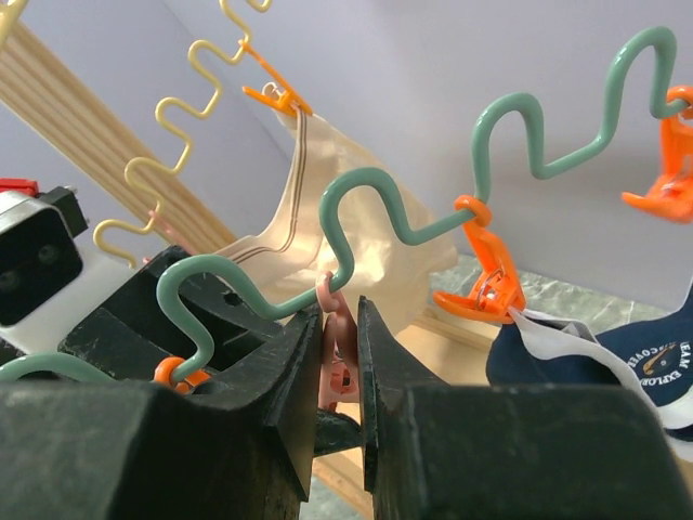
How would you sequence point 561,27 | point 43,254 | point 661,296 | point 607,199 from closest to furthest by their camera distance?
point 43,254 < point 561,27 < point 607,199 < point 661,296

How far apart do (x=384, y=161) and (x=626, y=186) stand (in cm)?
29.5

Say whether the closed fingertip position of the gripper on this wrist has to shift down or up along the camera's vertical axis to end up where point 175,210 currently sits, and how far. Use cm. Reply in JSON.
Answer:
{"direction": "up", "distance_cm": 5.9}

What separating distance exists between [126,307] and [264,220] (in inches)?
23.40

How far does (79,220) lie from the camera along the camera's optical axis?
0.193 metres

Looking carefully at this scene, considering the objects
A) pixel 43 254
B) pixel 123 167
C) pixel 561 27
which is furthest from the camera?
pixel 123 167

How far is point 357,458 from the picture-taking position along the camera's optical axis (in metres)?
0.485

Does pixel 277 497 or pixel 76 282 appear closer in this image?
pixel 277 497

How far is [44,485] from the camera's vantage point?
0.029m

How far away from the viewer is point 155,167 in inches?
13.42

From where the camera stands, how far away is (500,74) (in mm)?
352

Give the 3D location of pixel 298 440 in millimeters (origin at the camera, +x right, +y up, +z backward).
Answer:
(-12, -38, -88)

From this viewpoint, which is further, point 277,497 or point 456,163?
point 456,163

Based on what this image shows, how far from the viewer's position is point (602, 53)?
0.288 meters

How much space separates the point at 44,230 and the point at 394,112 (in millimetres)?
383

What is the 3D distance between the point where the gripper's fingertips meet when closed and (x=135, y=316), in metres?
0.105

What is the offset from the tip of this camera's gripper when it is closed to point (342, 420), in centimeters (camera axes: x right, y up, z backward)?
(0.1, -4.1, -0.6)

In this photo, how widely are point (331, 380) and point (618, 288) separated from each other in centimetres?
43.3

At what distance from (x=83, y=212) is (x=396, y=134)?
17.43 inches

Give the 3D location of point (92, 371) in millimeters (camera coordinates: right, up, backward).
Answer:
(-101, -43, -162)

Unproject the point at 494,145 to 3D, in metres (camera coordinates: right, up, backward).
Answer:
(0.138, 0.112, -0.421)

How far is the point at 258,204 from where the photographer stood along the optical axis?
0.760 m

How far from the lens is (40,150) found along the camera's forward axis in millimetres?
539

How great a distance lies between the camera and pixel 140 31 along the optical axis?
1.910 feet

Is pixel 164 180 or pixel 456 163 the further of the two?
pixel 456 163

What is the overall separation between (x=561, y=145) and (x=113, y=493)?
408 millimetres

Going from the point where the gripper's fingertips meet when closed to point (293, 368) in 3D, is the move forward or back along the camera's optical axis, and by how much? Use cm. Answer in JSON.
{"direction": "back", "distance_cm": 6.2}
